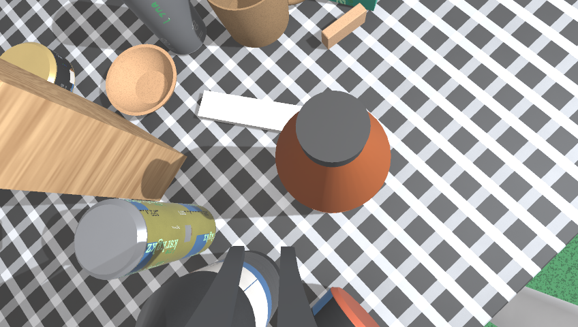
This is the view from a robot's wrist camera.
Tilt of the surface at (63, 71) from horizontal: 90°
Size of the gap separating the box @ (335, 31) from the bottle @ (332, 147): 11.3 centimetres
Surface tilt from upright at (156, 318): 29°
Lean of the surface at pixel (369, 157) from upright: 28°
